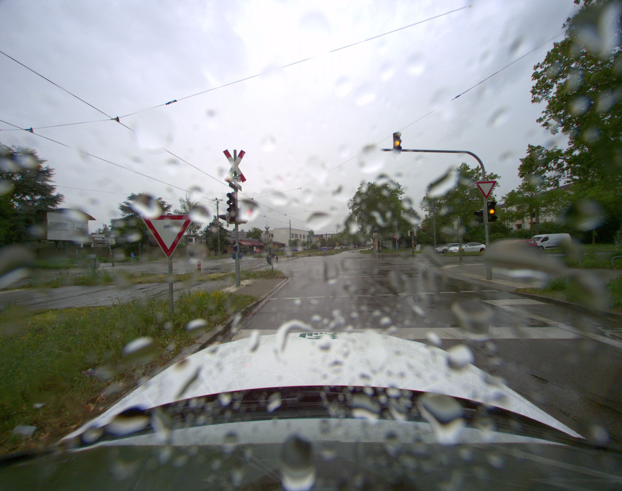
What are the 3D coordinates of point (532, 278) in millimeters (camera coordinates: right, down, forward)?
(8228, 1283, 8825)

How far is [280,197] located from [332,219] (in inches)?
1052

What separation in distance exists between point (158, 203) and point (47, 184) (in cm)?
2952

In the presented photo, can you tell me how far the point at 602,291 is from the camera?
18.0ft

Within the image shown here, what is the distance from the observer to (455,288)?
7.79m

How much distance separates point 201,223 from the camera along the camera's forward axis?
49591mm

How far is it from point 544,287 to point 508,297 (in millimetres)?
1364

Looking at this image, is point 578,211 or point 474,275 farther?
point 578,211

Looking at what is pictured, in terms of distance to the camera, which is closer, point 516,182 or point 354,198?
point 516,182

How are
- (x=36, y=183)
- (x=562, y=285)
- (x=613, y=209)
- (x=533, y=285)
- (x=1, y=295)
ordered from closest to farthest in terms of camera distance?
(x=562, y=285)
(x=533, y=285)
(x=1, y=295)
(x=36, y=183)
(x=613, y=209)

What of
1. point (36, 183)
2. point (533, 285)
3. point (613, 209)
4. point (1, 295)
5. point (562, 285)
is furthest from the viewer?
point (613, 209)

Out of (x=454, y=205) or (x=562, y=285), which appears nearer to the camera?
(x=562, y=285)

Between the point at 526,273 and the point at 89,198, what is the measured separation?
559 inches

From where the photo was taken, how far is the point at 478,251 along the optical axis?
2990 centimetres

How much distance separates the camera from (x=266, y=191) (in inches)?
370

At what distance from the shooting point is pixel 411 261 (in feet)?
61.7

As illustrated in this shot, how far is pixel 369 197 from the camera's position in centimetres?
5298

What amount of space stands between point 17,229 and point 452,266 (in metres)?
55.1

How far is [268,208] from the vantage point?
30.8ft

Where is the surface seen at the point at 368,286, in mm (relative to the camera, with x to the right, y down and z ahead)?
(1936, 1526, 8520)

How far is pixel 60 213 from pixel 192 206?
69.6ft

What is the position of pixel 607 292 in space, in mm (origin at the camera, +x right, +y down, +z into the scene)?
(6655, 1092, 5299)

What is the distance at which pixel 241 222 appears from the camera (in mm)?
9053
